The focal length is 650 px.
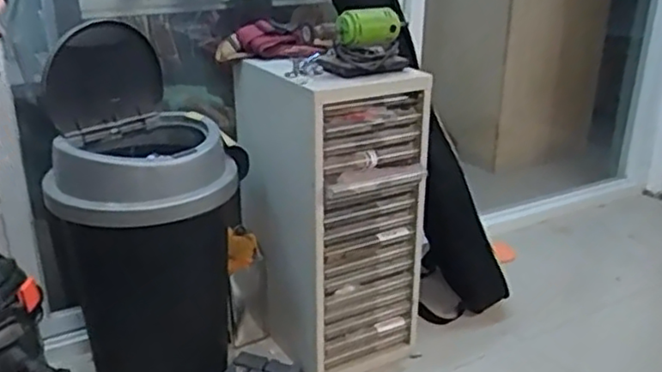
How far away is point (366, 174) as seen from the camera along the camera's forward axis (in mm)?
1356

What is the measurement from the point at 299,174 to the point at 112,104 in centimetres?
42.1

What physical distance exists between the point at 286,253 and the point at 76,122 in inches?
20.78

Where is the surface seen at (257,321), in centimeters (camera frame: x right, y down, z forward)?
(-19.4, 35.5, 170.9)

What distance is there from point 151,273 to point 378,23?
29.79 inches

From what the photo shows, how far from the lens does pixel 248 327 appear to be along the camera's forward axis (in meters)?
1.741

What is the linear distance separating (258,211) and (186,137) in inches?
9.79

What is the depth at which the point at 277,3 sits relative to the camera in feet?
6.693

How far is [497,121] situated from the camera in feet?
9.479

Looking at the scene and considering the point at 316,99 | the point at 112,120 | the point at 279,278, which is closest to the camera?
the point at 316,99

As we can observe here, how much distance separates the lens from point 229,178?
1351 millimetres

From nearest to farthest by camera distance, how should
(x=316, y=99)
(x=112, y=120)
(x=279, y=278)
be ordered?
(x=316, y=99) < (x=112, y=120) < (x=279, y=278)

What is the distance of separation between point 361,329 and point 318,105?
0.562m

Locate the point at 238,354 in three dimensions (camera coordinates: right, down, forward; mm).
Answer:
(-231, 421, 1623)

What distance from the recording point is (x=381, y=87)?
1.376m

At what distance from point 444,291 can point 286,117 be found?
818mm

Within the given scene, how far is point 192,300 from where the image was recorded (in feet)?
4.901

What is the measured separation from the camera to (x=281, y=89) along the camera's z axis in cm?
135.7

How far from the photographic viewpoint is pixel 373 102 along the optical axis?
1343 millimetres

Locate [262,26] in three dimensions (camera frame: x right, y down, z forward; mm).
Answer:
(-159, -372, 1523)

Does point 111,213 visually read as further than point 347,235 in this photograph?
No

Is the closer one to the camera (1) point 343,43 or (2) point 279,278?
(1) point 343,43
